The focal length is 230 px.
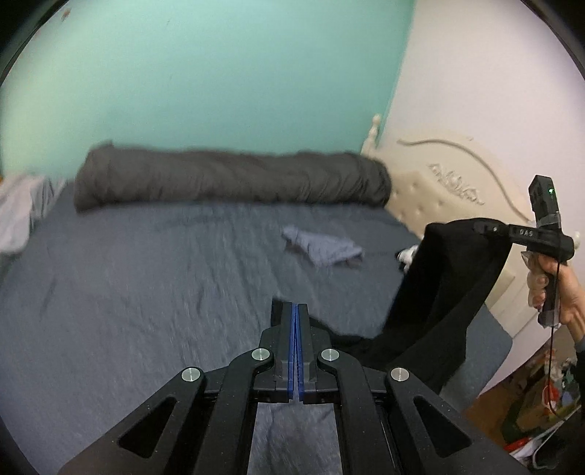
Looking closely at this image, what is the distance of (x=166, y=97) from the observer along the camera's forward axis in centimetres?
80.2

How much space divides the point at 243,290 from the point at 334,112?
1143mm

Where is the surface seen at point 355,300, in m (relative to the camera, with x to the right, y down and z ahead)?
(0.209, 0.166, 0.720)

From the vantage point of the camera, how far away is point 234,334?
526 mm

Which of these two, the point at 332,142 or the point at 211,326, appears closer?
the point at 211,326

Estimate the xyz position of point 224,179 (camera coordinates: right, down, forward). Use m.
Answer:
(-0.309, -0.321, 0.949)

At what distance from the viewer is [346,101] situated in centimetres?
113.1

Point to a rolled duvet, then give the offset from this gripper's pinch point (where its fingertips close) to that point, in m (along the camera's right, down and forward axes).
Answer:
(234,179), offset (-0.265, -0.358, 0.838)

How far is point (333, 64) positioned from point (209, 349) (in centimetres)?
143.9

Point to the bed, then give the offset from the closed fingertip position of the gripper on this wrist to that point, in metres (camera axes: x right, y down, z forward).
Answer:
(146,274), offset (-0.449, 0.039, 0.458)

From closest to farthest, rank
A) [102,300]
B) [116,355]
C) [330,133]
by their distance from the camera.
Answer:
[116,355]
[102,300]
[330,133]

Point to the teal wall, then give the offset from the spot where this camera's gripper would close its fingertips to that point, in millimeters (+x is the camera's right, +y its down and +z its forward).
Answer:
[219, 73], offset (-364, -918, 694)

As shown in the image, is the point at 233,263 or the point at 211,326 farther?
the point at 233,263

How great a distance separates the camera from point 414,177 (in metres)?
1.108

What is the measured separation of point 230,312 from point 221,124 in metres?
0.950

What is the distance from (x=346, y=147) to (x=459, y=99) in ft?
2.641

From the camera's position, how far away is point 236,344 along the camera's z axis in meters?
0.506

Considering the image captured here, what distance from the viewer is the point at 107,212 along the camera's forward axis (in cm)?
73.8

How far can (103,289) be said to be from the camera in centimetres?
49.1

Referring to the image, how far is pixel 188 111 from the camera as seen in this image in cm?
89.3
